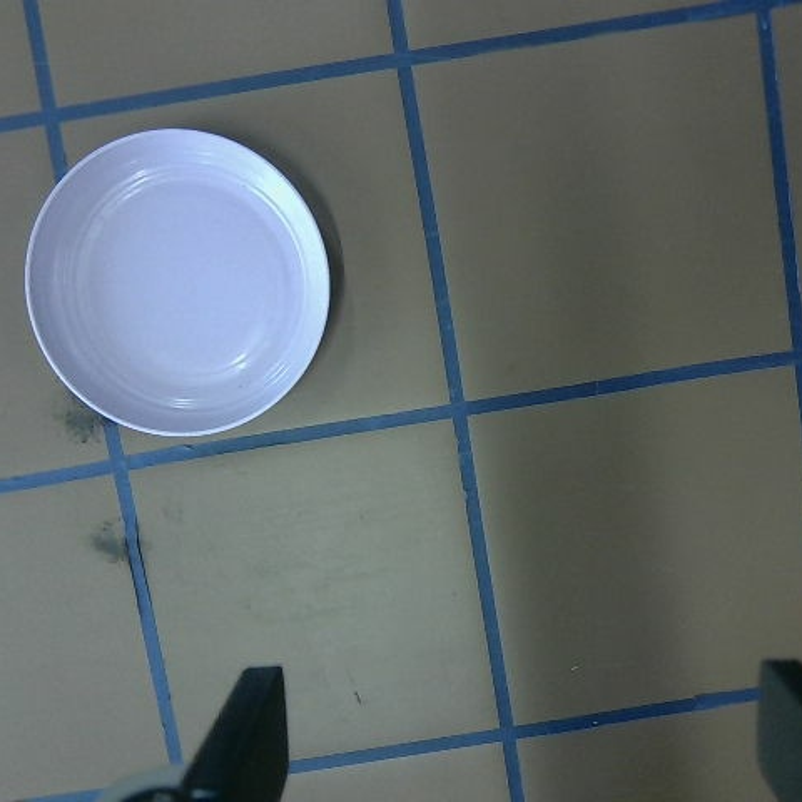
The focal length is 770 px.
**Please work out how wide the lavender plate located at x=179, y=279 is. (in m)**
0.197

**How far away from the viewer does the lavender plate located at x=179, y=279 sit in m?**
0.521

